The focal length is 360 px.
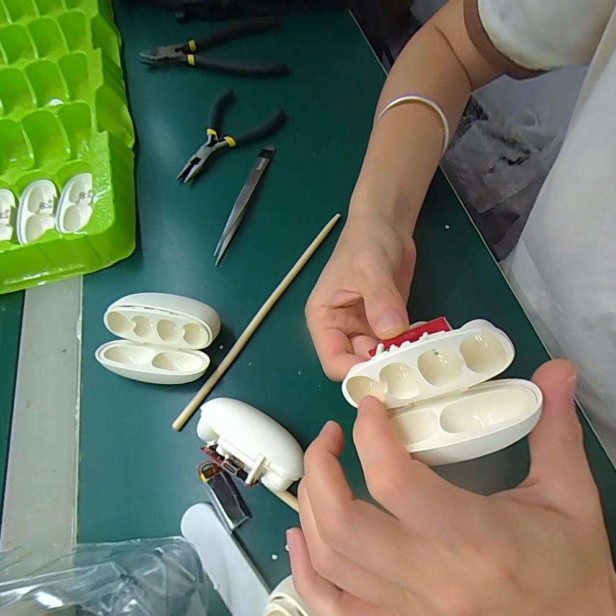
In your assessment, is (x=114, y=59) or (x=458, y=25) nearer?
(x=458, y=25)

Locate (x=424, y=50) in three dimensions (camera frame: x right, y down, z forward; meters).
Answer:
(0.096, -0.212, 0.295)

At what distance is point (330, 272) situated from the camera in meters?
0.21

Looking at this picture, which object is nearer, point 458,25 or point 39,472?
point 39,472

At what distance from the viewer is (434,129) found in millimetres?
269

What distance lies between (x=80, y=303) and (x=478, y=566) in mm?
272

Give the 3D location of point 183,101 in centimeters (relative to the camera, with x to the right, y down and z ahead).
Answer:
(-14.5, -24.1, 42.0)

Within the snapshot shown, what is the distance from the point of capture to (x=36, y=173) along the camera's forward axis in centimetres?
28.0

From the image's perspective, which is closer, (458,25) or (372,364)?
(372,364)

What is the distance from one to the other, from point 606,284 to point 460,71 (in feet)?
0.66

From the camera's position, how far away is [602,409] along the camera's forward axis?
0.26 m

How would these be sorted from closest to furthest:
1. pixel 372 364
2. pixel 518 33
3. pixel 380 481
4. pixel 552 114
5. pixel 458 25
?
pixel 380 481 < pixel 372 364 < pixel 518 33 < pixel 458 25 < pixel 552 114

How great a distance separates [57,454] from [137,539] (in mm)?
71

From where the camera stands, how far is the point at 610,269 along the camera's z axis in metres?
0.20

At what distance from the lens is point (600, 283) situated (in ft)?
0.67

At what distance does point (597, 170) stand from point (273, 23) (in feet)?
1.36

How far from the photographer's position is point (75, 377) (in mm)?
233

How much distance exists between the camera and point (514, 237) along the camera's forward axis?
0.98 metres

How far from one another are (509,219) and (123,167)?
95.7 centimetres

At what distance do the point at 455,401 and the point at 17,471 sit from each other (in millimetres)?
244

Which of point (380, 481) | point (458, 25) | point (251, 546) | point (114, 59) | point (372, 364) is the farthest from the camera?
point (114, 59)

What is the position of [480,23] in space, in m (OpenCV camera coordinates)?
(0.114, -0.187, 0.236)

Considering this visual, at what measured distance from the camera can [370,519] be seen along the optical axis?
4.65 inches
